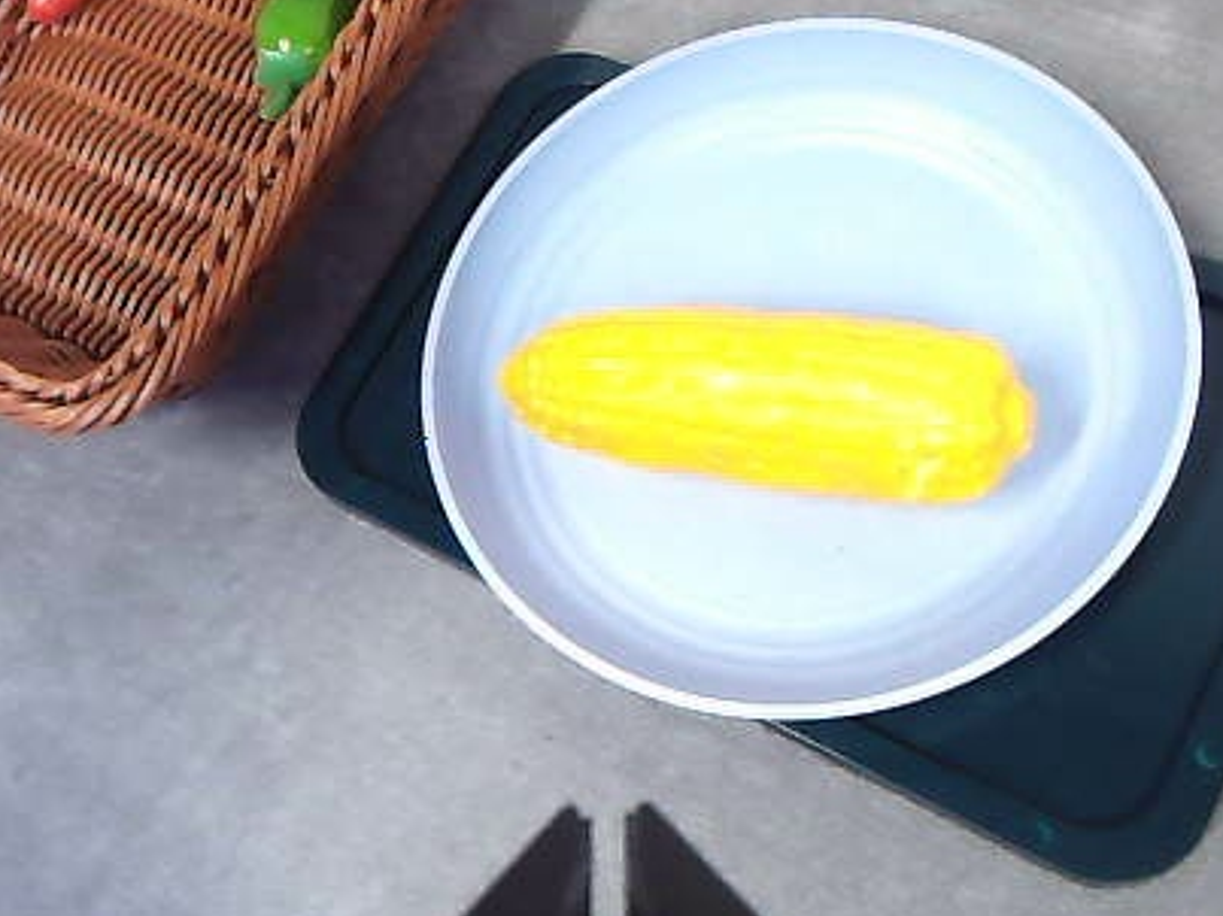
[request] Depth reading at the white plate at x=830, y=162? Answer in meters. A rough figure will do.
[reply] 0.39 m
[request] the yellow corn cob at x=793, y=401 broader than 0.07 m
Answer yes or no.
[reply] no
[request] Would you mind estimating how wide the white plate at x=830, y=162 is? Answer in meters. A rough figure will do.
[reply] 0.20 m
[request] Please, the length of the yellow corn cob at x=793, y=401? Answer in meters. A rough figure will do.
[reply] 0.13 m
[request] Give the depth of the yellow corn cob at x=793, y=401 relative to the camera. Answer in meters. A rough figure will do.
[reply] 0.33 m
